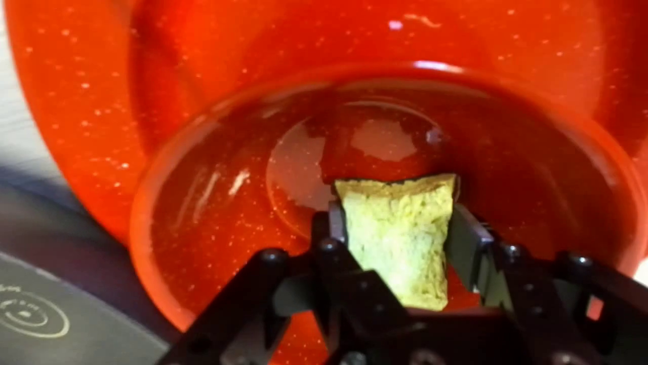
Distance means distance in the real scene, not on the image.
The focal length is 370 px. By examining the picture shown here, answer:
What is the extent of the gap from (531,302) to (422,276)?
67 mm

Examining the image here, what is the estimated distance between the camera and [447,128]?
155mm

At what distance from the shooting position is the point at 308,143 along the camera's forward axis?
0.540ft

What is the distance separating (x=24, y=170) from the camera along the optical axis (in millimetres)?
182

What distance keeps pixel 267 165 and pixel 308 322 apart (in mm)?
82

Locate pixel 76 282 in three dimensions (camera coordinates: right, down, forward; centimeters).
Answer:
(-9.7, 3.9, 14.6)

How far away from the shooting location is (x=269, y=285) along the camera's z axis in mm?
104

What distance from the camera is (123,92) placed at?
0.471 ft

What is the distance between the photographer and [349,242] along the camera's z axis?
15.7 centimetres

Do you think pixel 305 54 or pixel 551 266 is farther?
pixel 305 54

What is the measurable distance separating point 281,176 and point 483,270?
0.307 ft

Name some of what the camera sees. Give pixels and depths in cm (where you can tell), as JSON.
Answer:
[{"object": "sponge", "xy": [397, 253], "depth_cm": 15.7}, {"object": "glossy red plate", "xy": [71, 111], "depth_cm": 14.1}, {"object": "red bowl", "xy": [218, 218]}]

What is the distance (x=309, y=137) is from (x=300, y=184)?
0.082 ft

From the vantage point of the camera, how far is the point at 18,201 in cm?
15.8

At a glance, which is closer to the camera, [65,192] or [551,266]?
[551,266]

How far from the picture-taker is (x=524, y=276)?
10.3cm

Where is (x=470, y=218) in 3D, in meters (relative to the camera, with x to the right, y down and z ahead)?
(0.059, 0.014, 0.148)

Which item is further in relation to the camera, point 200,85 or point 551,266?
point 200,85
